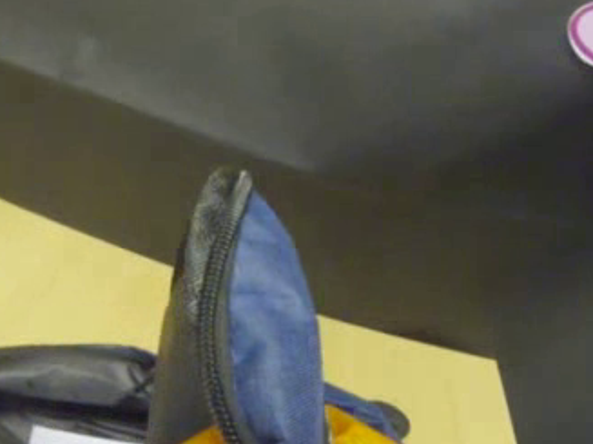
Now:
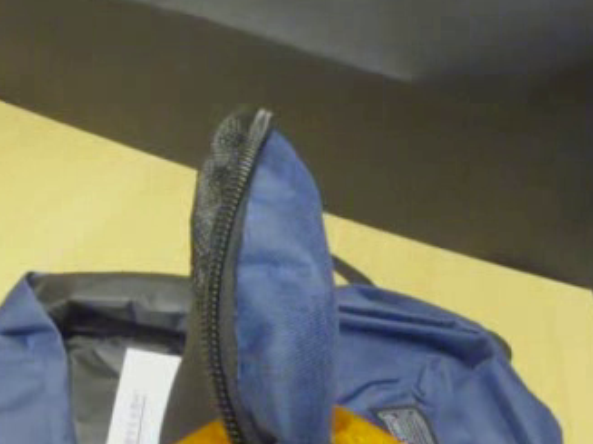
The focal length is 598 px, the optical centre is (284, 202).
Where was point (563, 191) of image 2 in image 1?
[461, 272]
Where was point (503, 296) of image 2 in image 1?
[404, 373]
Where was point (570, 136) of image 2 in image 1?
[469, 221]
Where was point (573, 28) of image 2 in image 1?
[476, 116]
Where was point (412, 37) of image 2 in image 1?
[314, 123]
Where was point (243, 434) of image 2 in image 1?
on the gripper
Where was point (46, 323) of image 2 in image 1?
out of view
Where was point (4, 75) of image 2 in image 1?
out of view
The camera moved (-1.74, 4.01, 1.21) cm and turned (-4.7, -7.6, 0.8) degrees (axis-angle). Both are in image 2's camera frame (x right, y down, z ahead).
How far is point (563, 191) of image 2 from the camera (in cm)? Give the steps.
Same point in image 1: (461, 272)
Lens distortion: too large to triangulate
Depth by eye: about 51.9 cm
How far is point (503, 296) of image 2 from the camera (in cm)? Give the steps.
Same point in image 1: (404, 373)
Lens distortion: too large to triangulate
Depth by eye: about 55.3 cm
